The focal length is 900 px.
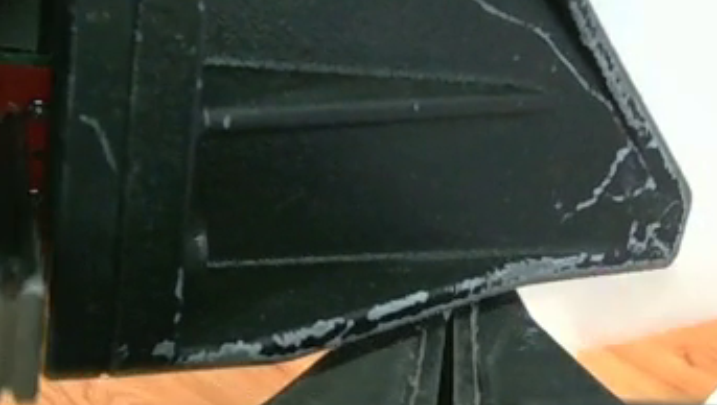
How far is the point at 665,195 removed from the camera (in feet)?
0.387

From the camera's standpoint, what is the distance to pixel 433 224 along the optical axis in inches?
4.06

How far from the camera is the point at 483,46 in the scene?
99mm

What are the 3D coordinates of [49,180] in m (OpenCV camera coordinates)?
(-0.027, -0.002, 0.082)

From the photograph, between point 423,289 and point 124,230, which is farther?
point 423,289

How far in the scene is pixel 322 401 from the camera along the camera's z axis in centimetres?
8.4

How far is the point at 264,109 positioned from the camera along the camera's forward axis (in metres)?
0.090

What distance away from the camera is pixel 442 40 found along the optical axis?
96 mm

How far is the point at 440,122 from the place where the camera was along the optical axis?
99mm

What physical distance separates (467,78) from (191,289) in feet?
0.122

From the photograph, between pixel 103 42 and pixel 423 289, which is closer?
pixel 103 42

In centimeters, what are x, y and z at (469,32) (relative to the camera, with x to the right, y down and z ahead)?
(1.2, -1.9, 9.7)

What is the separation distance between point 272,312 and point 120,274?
17 millimetres

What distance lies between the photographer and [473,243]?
0.107 m

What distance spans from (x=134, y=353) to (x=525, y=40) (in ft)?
0.175

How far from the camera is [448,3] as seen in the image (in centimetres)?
9.5

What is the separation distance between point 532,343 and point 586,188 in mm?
25

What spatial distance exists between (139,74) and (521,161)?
4.8 cm

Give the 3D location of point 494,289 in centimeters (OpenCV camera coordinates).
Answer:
(1.7, 1.1, 10.9)

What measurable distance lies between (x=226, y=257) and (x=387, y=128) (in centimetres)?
2.1
